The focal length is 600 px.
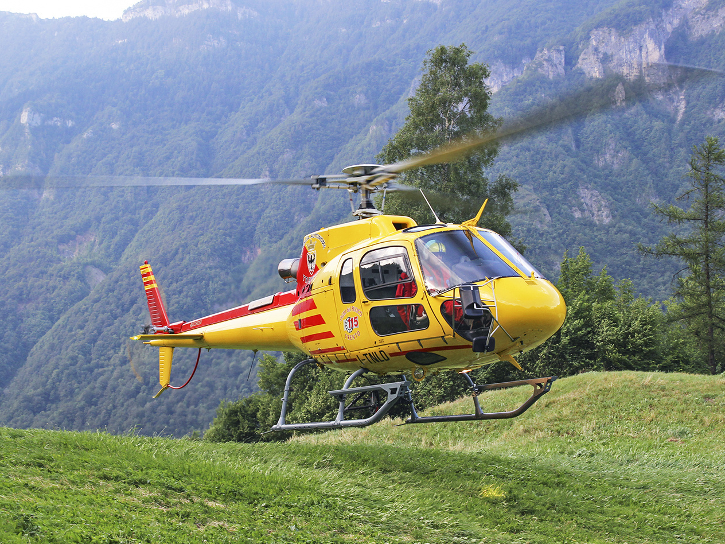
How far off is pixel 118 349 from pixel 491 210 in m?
53.7

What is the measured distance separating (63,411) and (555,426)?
5686cm

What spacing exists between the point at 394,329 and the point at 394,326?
4 centimetres

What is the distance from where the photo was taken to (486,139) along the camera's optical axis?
790 cm

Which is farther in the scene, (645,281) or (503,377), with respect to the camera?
(645,281)

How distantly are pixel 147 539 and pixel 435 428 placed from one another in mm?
11414

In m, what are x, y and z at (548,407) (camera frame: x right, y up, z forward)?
(4.98, -3.64, 16.32)

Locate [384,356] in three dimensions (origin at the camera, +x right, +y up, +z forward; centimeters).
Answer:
(32, -126, 894)

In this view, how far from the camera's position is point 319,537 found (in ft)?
20.0

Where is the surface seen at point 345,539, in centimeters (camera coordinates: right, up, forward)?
(-18, -277, 619)

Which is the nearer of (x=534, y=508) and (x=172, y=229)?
(x=534, y=508)

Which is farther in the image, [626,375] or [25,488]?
[626,375]

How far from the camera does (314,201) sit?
209 ft

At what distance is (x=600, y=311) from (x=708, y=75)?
20.4m

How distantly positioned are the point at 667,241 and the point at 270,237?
2736 cm

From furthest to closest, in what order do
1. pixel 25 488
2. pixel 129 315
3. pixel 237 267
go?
pixel 129 315
pixel 237 267
pixel 25 488

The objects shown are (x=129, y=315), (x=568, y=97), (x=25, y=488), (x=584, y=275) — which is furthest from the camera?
(x=129, y=315)

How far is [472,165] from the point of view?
1014 inches

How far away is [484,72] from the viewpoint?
26.7 metres

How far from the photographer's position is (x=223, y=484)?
23.8 feet

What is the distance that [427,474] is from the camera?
9.34 meters

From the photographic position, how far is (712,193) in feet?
89.6

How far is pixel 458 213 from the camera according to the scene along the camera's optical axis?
2285 centimetres
